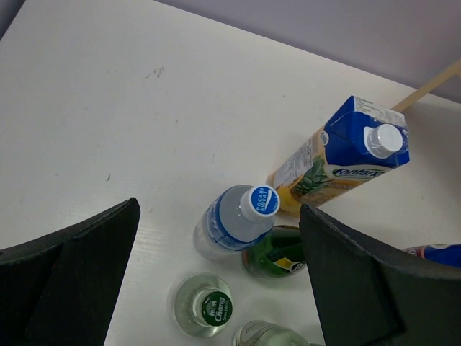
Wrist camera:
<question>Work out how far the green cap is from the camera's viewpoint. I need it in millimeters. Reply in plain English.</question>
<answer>That's 237 millimetres.</answer>
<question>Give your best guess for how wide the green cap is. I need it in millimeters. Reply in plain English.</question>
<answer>Maybe 26 millimetres.</answer>
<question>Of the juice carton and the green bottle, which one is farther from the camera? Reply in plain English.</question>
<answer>The green bottle is farther.</answer>
